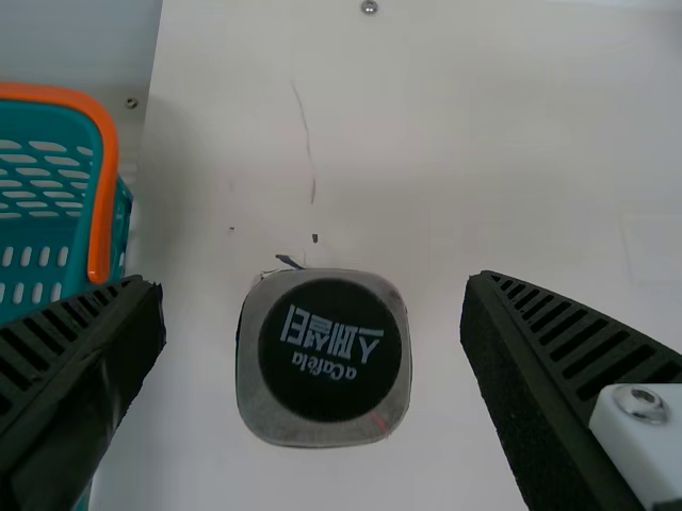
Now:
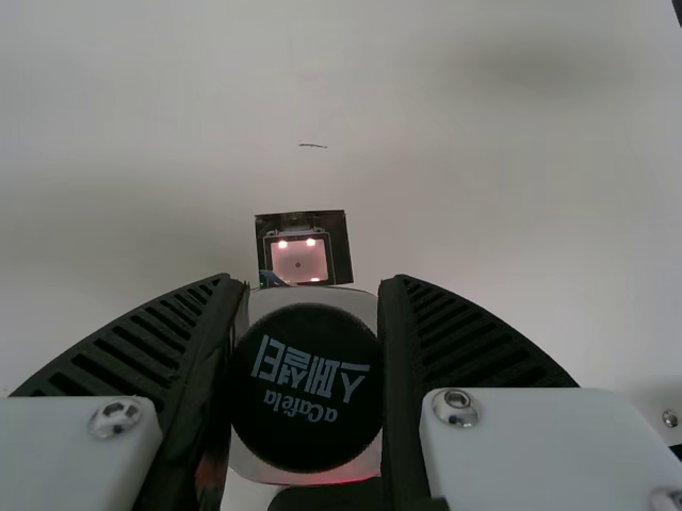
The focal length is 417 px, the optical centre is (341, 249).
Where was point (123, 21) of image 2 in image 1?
[452, 204]
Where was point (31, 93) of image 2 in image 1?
hidden
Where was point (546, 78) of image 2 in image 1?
out of view
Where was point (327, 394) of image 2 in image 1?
moved
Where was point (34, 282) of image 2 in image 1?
out of view
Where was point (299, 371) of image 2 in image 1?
moved
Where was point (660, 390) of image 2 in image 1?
out of view
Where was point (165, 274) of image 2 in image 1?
out of view
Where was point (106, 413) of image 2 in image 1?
on the gripper
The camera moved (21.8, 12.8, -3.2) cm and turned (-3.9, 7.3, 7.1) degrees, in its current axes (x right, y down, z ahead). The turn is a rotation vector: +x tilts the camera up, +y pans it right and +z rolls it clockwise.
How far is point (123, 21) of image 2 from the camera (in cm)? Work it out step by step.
Match in image 1: (452, 204)
Lens distortion: small
Corrected for the turn = (452, 204) rotated by (3.9, -7.3, -7.1) degrees = (390, 167)
Shift in x = 390 - 123 = 267 px
Pixels from centre = 390 - 341 = 49 px
Depth = (focal length × move right - pixels from centre × move ahead) / shift = (417 × 21.8 - 49 × (-3.2)) / 267 = (9090.6 - (-156.8)) / 267 = 9247.4 / 267 = 34.6 cm
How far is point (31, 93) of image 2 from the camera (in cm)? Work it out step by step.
Match in image 1: hidden, so can't triangulate
Depth by eye ≈ 31.8 cm
